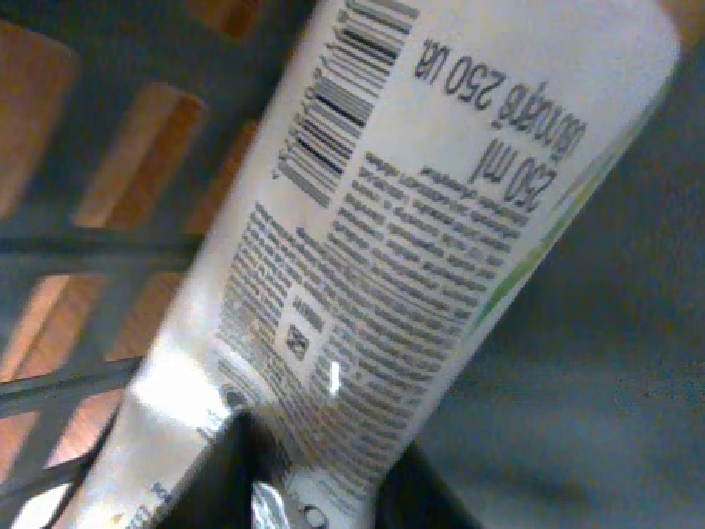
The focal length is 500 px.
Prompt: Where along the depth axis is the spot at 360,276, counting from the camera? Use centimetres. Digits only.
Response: 7.4

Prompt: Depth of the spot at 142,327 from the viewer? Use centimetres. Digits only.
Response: 10.4

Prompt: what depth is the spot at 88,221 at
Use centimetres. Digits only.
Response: 7.5

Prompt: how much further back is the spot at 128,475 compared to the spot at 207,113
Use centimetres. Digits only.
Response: 3.1

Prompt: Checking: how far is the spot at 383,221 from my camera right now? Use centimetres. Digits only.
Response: 7.1

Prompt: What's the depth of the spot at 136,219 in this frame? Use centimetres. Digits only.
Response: 8.3

